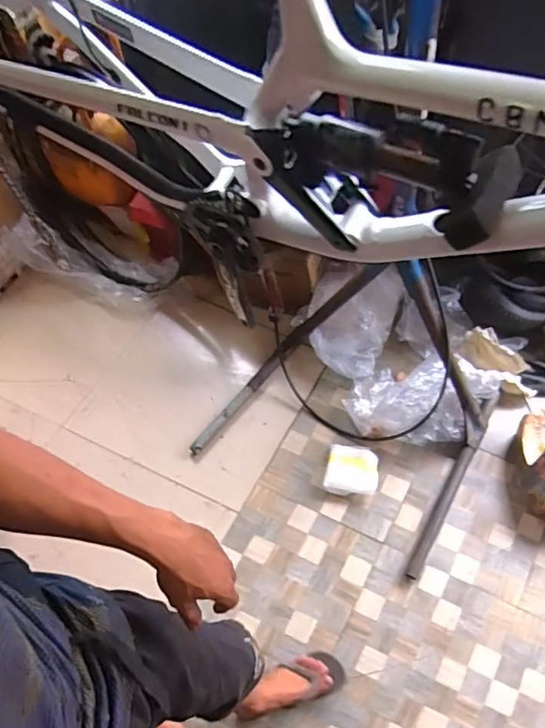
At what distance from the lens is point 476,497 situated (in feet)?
4.649

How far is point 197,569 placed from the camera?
52.8 centimetres

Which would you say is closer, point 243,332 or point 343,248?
point 343,248

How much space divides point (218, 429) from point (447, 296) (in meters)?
0.803

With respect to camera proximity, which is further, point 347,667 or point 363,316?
point 363,316

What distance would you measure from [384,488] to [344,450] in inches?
6.48

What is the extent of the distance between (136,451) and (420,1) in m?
1.243

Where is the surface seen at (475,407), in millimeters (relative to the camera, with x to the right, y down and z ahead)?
(606, 132, 1491)

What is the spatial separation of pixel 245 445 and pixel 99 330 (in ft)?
2.149

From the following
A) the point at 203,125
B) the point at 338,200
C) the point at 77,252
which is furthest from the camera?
the point at 77,252

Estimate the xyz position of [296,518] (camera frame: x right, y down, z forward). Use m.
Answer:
(0.068, 0.443, 1.437)

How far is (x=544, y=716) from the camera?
1078 mm

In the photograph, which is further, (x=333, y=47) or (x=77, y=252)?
(x=77, y=252)

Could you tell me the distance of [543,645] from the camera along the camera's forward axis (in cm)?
116.1

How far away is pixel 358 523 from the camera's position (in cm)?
141.3

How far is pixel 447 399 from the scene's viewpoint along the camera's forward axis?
148.5cm

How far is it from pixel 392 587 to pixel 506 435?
2.003 ft

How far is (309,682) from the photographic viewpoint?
1.129 metres

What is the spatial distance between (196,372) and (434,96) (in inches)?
50.42

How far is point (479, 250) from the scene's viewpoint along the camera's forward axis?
65.6 centimetres

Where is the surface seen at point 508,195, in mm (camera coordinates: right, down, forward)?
(286, -197, 645)

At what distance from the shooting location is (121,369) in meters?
1.766

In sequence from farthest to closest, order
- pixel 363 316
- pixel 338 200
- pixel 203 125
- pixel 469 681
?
pixel 363 316
pixel 469 681
pixel 338 200
pixel 203 125
